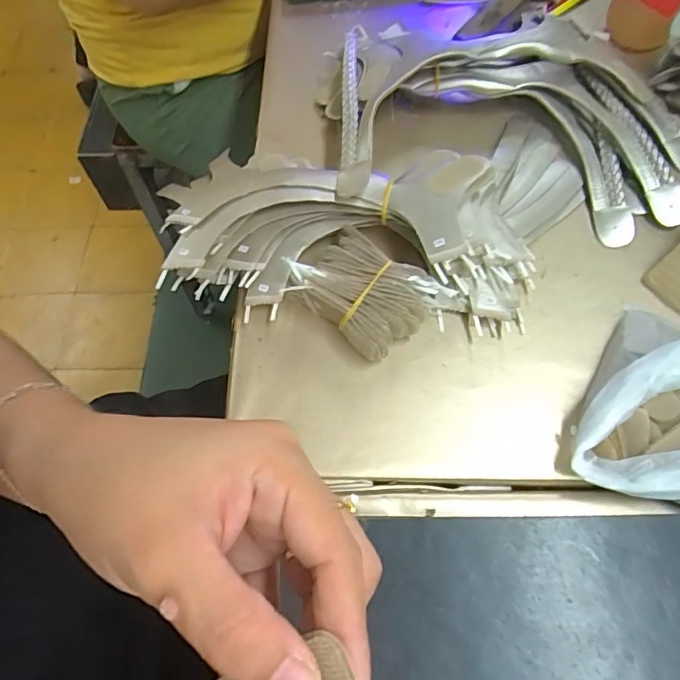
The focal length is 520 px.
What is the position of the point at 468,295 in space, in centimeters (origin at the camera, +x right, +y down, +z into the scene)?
(9.2, -3.2, 37.6)

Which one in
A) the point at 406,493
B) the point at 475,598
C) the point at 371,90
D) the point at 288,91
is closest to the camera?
the point at 475,598

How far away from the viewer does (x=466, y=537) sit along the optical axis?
12.01 inches

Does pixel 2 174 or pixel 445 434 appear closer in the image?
pixel 445 434

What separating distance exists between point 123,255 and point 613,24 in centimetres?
116.4

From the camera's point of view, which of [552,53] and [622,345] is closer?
[622,345]

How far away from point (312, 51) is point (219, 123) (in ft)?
0.644

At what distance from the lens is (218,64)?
0.642m

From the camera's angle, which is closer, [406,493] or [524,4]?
[406,493]

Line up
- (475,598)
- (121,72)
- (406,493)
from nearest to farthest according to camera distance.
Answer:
(475,598)
(406,493)
(121,72)

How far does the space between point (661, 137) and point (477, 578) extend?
39.0 cm

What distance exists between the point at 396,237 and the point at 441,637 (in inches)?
11.02

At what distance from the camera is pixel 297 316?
1.279 feet

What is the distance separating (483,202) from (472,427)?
169mm

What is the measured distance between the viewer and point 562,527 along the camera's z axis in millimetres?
305

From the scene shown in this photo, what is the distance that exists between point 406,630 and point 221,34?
64.7cm

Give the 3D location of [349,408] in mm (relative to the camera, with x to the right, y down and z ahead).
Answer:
(7, 46, 356)

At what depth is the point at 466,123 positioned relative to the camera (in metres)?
0.471

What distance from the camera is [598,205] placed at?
0.420 metres

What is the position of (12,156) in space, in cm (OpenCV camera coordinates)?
(-90.6, -50.9, 144.8)

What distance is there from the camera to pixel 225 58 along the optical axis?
64.1cm

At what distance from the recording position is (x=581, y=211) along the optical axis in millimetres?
423

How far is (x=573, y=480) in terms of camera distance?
0.338m
